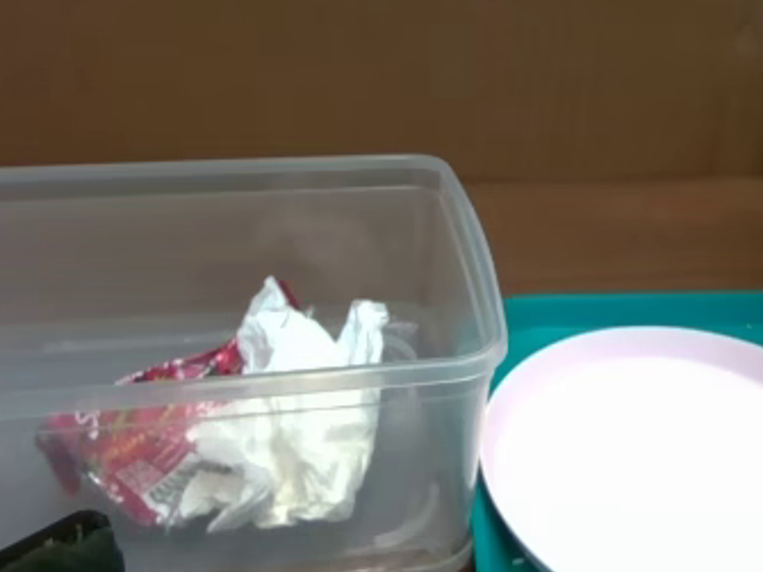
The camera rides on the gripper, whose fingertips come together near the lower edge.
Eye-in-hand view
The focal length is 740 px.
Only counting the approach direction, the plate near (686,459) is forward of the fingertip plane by 197 mm.
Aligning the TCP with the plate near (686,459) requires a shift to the right.
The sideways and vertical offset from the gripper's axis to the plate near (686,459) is 95 mm right and 143 mm down.
